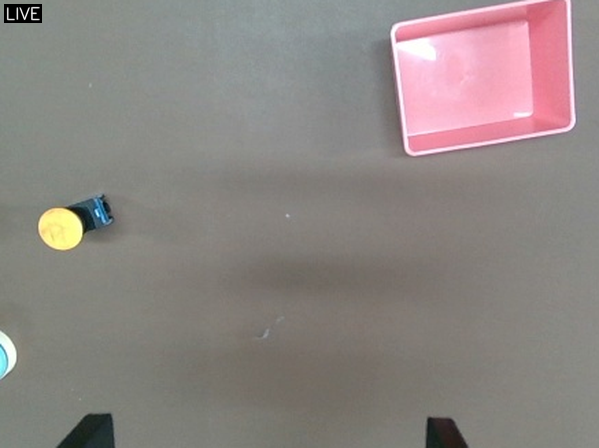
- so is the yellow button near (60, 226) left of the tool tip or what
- Yes
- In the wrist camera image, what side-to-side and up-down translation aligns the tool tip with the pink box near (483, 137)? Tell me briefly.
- About 169 mm right and 113 mm up.
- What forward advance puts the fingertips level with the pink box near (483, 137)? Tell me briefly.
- 325 mm.
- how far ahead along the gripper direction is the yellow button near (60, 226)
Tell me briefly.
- 316 mm ahead.
